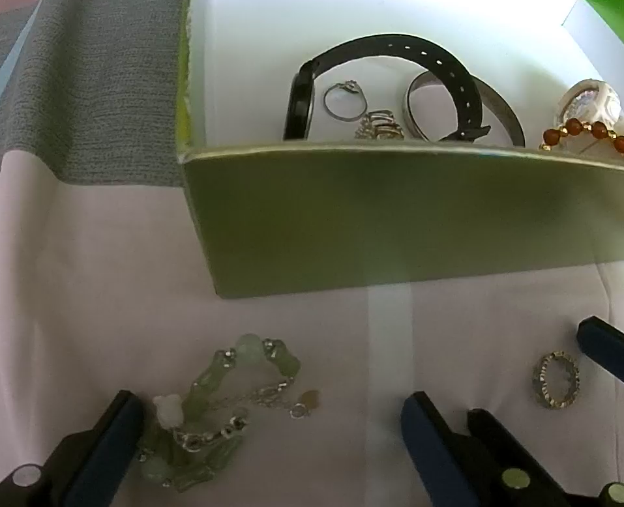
1. How far away does pixel (348,301) sit from the point where this was shot?
12.4cm
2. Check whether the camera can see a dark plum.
no
3. Point to a green box. It may not be in the frame, in which case answer null.
(401,216)
